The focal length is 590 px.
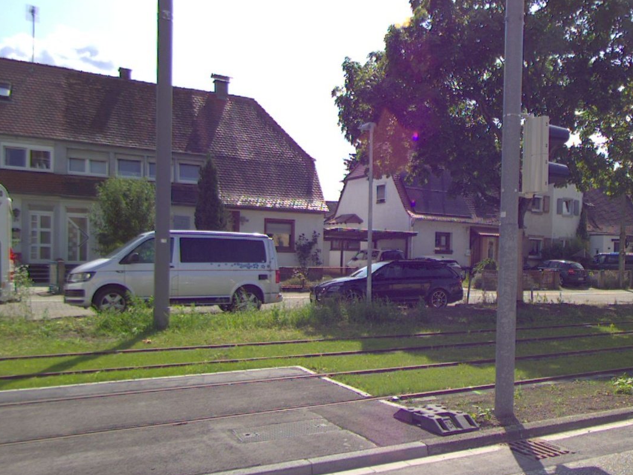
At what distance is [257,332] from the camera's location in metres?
11.4

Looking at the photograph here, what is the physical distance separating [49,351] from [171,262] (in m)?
4.84

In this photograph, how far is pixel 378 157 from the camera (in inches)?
840

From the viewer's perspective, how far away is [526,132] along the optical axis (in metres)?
5.84

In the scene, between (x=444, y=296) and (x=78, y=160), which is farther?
(x=78, y=160)

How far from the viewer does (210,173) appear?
25.0 metres

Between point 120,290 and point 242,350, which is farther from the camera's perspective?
point 120,290

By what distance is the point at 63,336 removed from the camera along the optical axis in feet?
35.1

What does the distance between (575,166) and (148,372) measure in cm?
1725

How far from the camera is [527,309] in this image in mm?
15625

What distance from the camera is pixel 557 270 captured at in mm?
30989

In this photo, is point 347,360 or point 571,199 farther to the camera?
point 571,199

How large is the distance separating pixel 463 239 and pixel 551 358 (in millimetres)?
25698

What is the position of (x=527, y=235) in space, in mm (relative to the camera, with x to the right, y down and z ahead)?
(13965, -172, 37569)

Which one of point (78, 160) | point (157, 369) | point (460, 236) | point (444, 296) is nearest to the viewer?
point (157, 369)

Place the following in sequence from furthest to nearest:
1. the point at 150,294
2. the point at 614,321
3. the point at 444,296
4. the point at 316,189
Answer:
the point at 316,189, the point at 444,296, the point at 614,321, the point at 150,294

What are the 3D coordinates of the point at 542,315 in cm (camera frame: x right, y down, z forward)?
(600, 199, 1493)

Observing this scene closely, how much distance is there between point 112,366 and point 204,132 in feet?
77.1

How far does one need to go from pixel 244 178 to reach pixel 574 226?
75.8ft

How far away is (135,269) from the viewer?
45.9 ft

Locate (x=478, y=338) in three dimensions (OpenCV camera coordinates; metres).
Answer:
(3.14, 1.89, 11.07)

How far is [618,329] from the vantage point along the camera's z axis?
499 inches

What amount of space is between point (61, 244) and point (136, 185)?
4.93 metres
